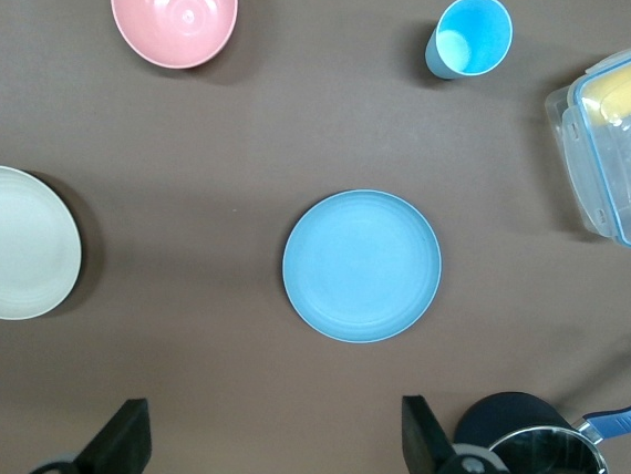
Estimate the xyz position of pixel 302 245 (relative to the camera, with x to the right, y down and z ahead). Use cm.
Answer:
(-1.7, 1.1, 55.3)

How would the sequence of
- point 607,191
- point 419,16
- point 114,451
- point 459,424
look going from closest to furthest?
point 114,451 < point 607,191 < point 419,16 < point 459,424

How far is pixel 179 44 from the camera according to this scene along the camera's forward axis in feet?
1.66

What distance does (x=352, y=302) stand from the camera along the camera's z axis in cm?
57.1

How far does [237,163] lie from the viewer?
21.34 inches

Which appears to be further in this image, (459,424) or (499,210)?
(459,424)

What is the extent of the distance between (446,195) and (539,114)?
149 mm

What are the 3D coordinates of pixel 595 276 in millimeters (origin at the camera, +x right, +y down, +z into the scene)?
(373, 53, 574)

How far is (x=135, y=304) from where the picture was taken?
573mm

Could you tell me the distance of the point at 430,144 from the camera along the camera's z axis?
0.54 metres

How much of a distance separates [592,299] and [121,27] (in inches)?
26.61

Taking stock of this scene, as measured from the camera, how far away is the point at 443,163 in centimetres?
54.6

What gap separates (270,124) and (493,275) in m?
0.35

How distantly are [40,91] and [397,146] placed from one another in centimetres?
45.0

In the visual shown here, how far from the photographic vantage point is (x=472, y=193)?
0.55m

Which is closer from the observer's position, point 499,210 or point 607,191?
point 607,191

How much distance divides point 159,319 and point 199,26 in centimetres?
37.6

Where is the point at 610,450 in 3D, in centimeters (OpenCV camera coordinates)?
(42.8, 31.0, 61.9)

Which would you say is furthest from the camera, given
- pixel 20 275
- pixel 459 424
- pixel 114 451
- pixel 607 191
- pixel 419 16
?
pixel 459 424

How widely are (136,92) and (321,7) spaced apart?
0.810ft

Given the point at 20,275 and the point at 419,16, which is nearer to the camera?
the point at 419,16

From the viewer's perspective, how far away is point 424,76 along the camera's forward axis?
1.731 feet

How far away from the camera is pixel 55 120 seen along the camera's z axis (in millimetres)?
529
